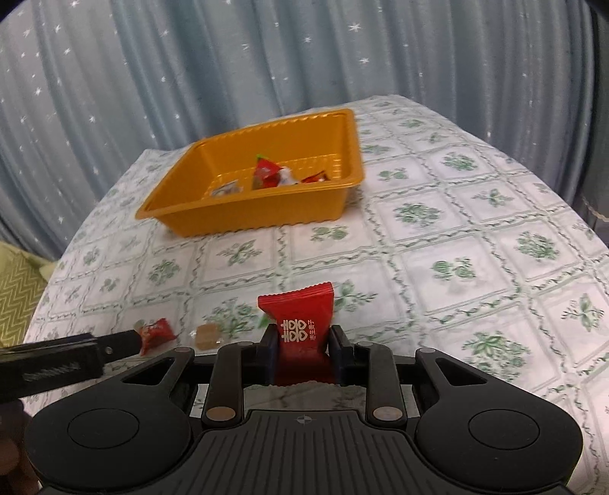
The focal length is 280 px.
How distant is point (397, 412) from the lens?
0.188 feet

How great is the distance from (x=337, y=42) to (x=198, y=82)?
0.409m

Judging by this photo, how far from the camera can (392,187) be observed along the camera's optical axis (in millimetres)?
329

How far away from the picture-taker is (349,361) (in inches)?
3.76

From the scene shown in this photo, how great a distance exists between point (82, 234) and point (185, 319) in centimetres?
43.5

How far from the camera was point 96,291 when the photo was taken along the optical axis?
12.76 inches

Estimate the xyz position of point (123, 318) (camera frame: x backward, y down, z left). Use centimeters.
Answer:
(-27.3, 6.3, 20.5)

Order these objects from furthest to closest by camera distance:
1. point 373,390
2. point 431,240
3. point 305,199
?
point 305,199, point 431,240, point 373,390

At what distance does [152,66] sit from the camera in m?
0.573

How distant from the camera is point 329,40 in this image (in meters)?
0.600

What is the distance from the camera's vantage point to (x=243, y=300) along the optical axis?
0.838ft

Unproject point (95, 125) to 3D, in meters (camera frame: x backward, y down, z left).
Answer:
(-0.644, -0.438, 0.661)

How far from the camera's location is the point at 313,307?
0.493 ft

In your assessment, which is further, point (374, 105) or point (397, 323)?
point (374, 105)

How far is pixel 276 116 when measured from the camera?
0.703 metres

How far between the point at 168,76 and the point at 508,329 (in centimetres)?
89.7

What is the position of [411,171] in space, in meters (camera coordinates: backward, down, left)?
(-0.343, -0.121, -0.142)

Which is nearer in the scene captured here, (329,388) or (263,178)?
(329,388)

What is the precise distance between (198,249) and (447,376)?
12.34 inches

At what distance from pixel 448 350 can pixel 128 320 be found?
0.312 m

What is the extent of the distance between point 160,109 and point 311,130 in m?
0.571

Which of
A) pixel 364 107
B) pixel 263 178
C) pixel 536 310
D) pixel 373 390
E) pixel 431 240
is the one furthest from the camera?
pixel 364 107

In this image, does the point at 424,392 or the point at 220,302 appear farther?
the point at 220,302
